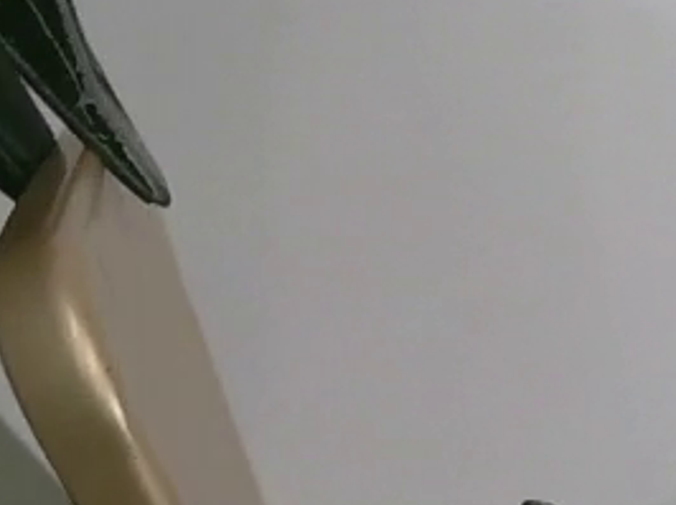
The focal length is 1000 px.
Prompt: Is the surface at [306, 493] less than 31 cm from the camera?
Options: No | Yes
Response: No

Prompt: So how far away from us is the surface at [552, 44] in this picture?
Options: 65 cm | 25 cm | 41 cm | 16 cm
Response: 65 cm

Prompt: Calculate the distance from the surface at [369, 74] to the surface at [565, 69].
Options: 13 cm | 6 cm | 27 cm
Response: 13 cm

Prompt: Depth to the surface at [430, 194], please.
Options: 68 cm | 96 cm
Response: 68 cm

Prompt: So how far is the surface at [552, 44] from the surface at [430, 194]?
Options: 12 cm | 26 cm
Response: 12 cm

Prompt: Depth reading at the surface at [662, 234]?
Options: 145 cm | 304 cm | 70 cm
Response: 70 cm

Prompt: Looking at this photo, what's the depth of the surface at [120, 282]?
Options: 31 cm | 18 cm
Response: 18 cm

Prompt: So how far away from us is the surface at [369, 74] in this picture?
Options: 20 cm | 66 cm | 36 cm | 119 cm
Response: 66 cm

